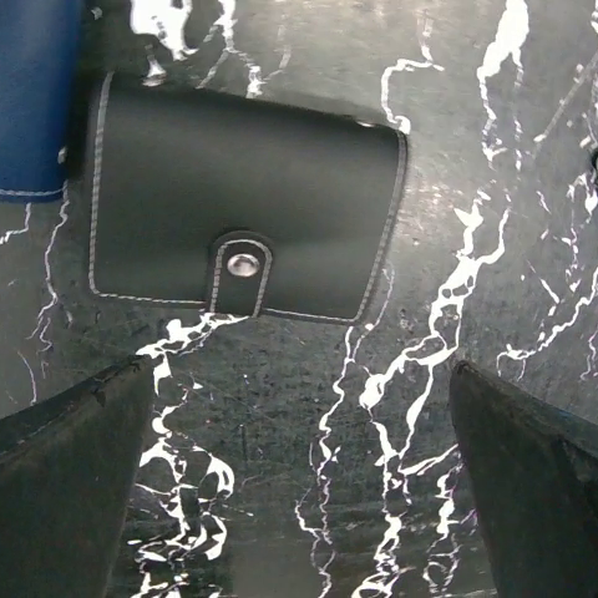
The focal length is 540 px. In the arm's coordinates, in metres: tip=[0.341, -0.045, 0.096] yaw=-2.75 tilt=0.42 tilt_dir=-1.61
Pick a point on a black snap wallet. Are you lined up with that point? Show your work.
Black snap wallet: at (246, 187)
Spot straight below the gripper: (274, 286)
Error right in the image ~ -0.008 m
Error up in the image ~ 0.036 m
Image right, in the arm's axes = (cos(yaw), sin(yaw)) = (cos(-2.75), sin(-2.75)) = (-0.924, -0.382)
Image up, in the arm's axes = (-sin(yaw), cos(yaw)) = (0.382, -0.924)
Move = error right * image right + error up * image up = -0.008 * (-0.924, -0.382) + 0.036 * (0.382, -0.924) = (0.021, -0.030) m
Goal = tip + move = (0.341, -0.045) + (0.021, -0.030) = (0.362, -0.075) m
Distance to move = sqrt(0.021**2 + (-0.030)**2) = 0.037 m
Lined up (within 0.02 m)? 0.037 >= 0.02, so no
